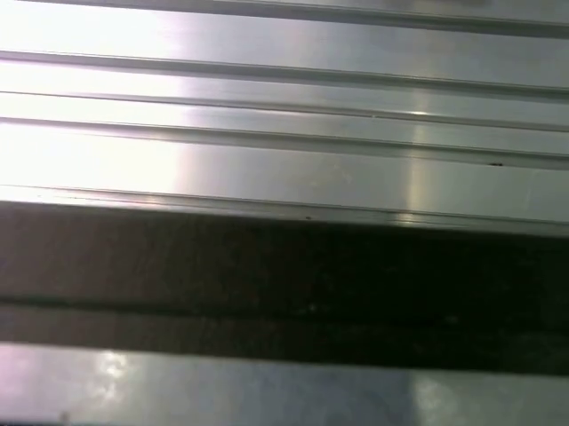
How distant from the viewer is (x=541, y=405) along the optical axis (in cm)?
18.9

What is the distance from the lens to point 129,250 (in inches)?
8.50

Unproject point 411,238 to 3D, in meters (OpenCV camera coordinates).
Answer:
(0.079, 0.013, 0.217)

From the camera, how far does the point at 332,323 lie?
0.681ft

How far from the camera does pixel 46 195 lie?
0.700ft

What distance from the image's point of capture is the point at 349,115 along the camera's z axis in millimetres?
208

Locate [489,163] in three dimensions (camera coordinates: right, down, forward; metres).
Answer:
(0.126, -0.032, 0.213)

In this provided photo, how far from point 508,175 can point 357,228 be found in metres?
0.097

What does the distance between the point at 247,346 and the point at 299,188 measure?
0.098 metres

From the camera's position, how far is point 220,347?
0.206 meters

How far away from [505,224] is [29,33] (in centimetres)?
30.8

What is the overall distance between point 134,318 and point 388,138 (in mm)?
185

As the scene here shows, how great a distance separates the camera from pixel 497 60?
0.207 meters

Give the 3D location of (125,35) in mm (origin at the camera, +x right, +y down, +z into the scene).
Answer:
(-94, -108, 208)

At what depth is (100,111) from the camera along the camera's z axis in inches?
8.18

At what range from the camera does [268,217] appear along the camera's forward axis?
0.216 m

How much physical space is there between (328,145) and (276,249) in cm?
7.1

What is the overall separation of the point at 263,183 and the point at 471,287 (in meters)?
0.140
